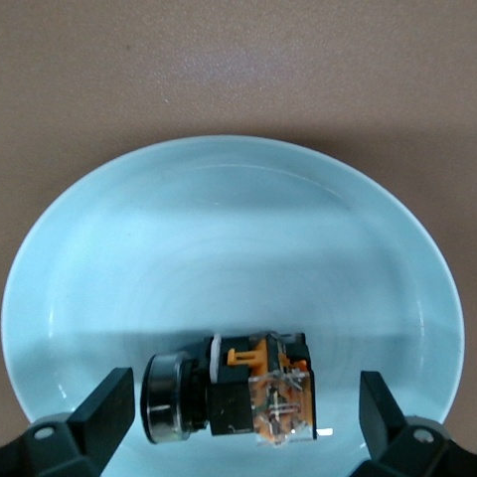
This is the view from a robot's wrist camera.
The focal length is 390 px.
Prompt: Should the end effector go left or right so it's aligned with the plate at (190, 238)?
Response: left

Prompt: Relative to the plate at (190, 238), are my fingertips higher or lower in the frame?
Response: lower

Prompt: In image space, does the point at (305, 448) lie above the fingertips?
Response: no

